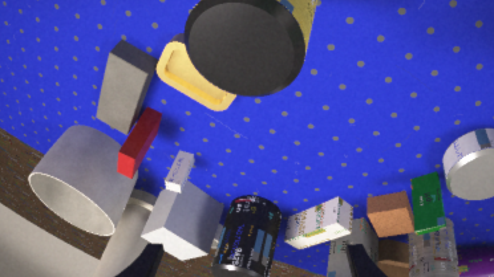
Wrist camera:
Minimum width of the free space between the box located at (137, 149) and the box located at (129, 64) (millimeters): 7 millimetres
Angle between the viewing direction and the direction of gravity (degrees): 48 degrees
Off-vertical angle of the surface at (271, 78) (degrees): 90 degrees
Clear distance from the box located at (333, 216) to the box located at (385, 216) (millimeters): 24 millimetres
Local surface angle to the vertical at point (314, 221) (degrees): 0 degrees
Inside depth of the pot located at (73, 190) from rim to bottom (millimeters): 91 millimetres
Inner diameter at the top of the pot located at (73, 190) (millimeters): 138 millimetres
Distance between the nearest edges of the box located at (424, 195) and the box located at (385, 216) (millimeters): 17 millimetres
